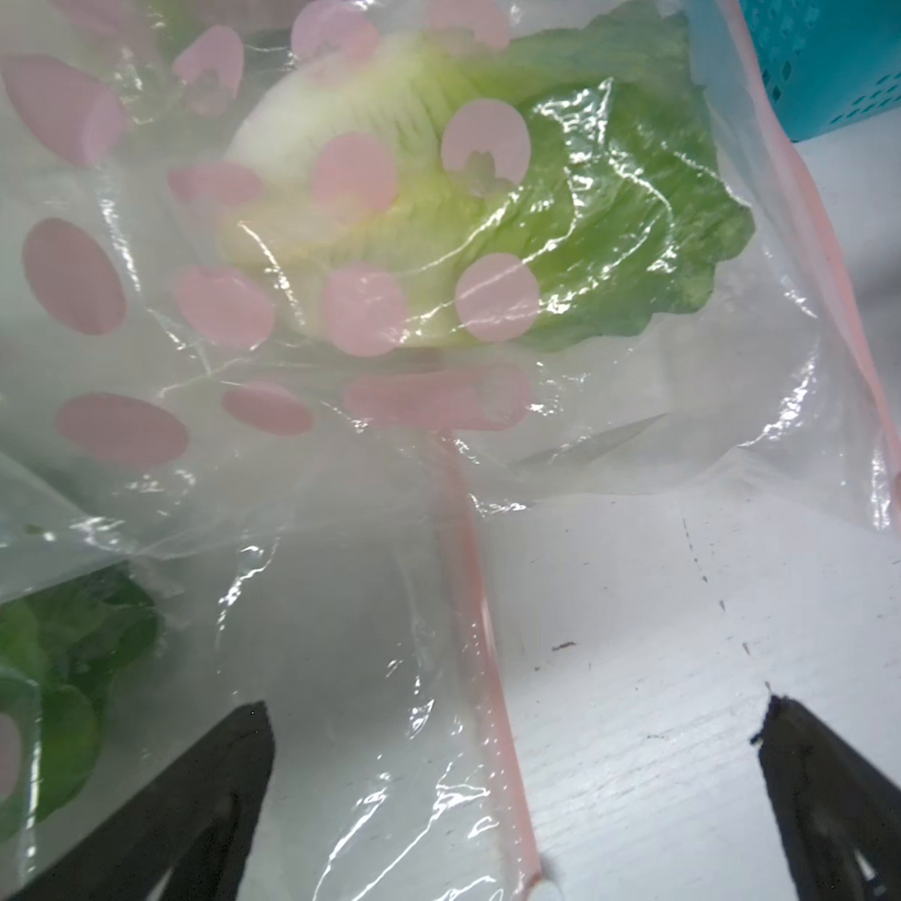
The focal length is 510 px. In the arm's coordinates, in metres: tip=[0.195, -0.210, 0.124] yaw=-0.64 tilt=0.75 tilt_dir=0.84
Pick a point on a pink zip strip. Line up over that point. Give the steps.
Pink zip strip: at (493, 703)
Where the gripper would land: (497, 660)
Gap right in the image ≈ -0.001 m
Gap up in the image ≈ -0.015 m
Image right, in the arm's axes = (cos(yaw), sin(yaw)) = (cos(-0.64), sin(-0.64)) = (0.802, -0.597)
Image up, in the arm's axes = (-sin(yaw), cos(yaw)) = (0.597, 0.802)
Move = gap right × image right + gap up × image up = -0.001 × (0.802, -0.597) + (-0.015) × (0.597, 0.802) = (-0.010, -0.011) m
Target = tip + move = (0.195, -0.210) + (-0.010, -0.011) = (0.185, -0.221) m
Distance to move = √((-0.010)² + (-0.011)²) = 0.015 m
Already lined up (within 0.02 m)? 0.015 < 0.02, so yes
